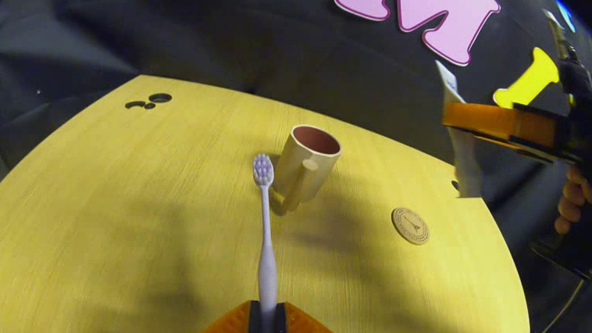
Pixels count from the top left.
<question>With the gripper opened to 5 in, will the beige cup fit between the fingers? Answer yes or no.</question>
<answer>Yes.</answer>
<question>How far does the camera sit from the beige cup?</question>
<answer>Around 12 in.</answer>
